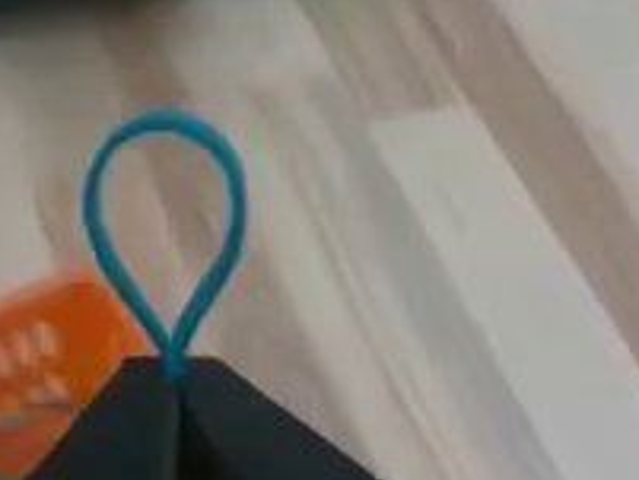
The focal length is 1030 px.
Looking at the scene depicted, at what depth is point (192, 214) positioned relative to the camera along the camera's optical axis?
1.220 feet

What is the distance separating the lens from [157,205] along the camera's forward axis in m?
0.37

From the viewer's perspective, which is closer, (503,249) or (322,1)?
(503,249)

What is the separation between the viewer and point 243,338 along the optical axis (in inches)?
13.62

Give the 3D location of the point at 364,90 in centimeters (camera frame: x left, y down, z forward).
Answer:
(-1.6, -5.9, 42.2)

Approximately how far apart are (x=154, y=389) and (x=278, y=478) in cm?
2.2

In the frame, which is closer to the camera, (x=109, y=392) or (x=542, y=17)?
(x=109, y=392)

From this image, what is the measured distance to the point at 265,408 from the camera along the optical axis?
9.2 centimetres

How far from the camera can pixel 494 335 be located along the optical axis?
0.36 meters

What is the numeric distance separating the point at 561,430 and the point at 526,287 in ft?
0.17

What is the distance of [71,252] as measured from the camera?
35.4cm

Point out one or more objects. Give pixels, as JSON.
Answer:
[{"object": "blue rubber band", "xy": [163, 240]}]

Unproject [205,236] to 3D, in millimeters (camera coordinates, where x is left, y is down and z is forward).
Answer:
(41, -1, 367)

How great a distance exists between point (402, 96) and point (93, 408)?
0.34 m

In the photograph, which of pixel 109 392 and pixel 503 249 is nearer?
pixel 109 392

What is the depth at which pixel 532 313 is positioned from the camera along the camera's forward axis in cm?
37.0

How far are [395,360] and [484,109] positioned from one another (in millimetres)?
123

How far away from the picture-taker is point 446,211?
1.283ft
